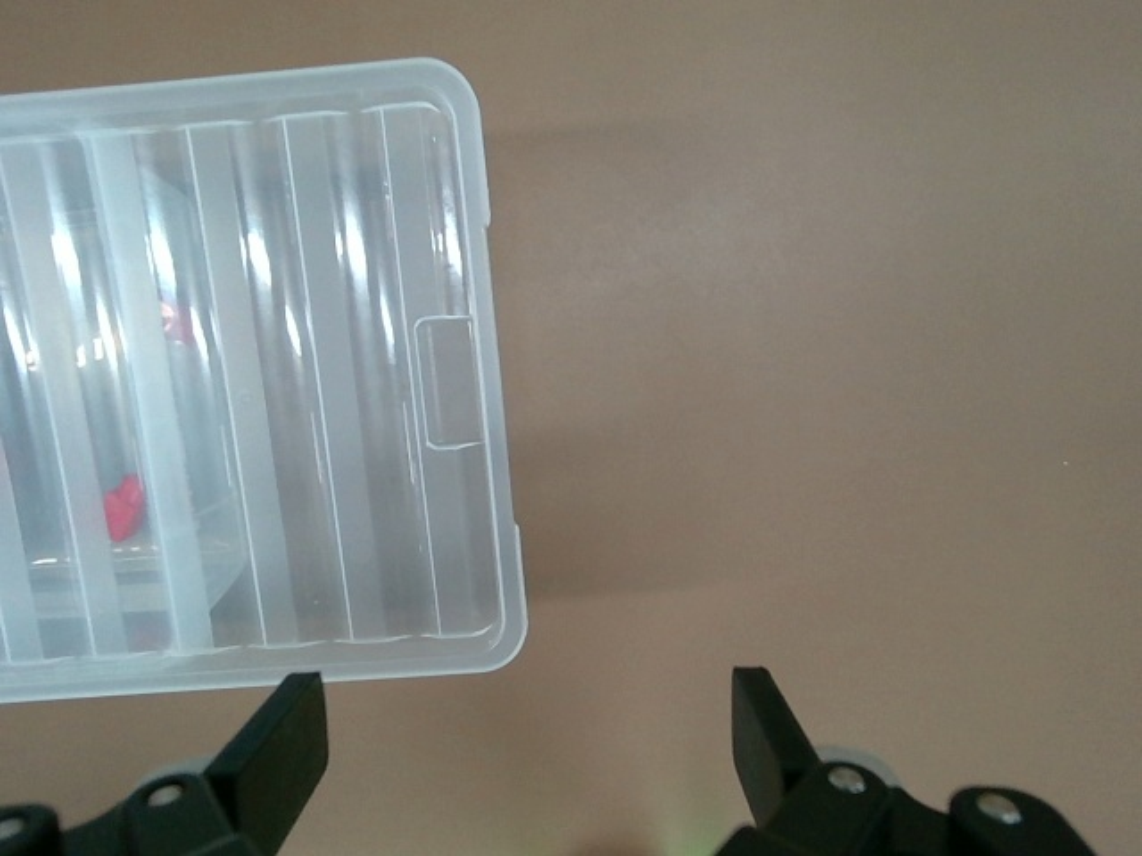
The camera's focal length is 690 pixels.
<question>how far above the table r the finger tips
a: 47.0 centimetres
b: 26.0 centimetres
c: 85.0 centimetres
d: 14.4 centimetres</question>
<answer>a</answer>
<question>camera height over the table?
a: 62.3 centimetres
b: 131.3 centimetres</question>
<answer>a</answer>
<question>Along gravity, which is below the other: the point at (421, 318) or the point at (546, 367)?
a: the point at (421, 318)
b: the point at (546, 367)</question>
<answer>b</answer>
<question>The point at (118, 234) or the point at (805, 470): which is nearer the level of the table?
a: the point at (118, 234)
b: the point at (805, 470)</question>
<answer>b</answer>
